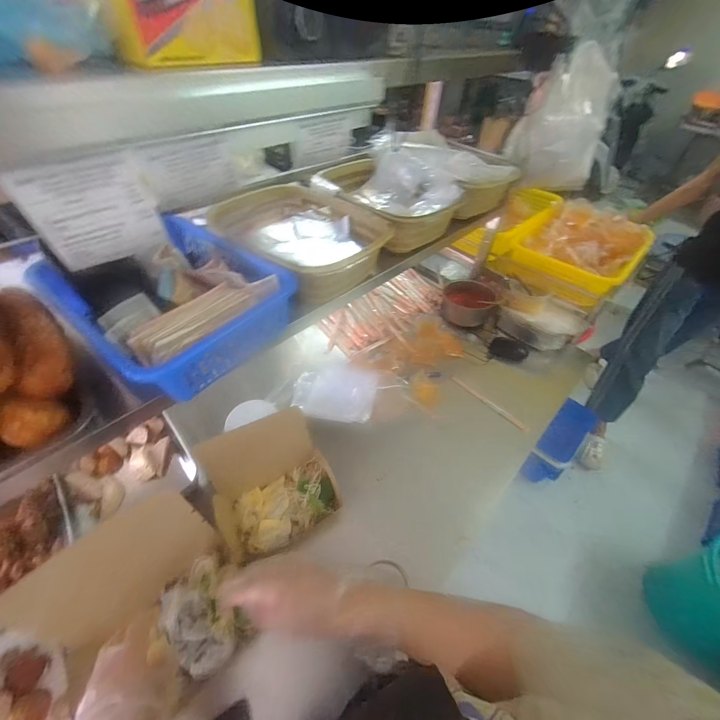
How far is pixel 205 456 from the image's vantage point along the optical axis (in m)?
0.515

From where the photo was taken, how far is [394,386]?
0.714 m

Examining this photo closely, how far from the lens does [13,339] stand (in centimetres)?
31.1

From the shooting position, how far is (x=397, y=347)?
32.12 inches

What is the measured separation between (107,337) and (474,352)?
0.774 metres

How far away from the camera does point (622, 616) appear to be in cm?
110.0

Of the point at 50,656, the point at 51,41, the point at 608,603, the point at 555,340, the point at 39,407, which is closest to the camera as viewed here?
the point at 51,41

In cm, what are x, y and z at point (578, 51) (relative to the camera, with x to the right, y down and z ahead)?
(41.0, -57.9, 57.6)

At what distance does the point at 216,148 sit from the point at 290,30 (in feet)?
0.443

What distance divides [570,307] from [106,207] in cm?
94.9

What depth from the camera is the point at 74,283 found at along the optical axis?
388mm

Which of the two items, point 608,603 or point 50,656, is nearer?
point 50,656

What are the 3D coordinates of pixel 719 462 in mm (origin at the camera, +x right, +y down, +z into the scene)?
(1463, 416, 1246)

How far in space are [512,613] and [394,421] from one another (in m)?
0.434

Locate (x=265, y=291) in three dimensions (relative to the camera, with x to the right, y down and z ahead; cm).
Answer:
(-12.7, -9.3, 41.4)

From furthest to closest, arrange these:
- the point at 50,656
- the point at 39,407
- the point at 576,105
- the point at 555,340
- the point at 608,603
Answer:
the point at 608,603, the point at 555,340, the point at 576,105, the point at 50,656, the point at 39,407

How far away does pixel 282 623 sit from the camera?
0.327 m

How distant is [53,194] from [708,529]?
1.953 metres

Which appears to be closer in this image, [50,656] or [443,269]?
[50,656]

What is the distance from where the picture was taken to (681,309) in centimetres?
103.7

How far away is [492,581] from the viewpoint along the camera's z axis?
114.9 cm

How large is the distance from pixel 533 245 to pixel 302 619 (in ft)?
3.461
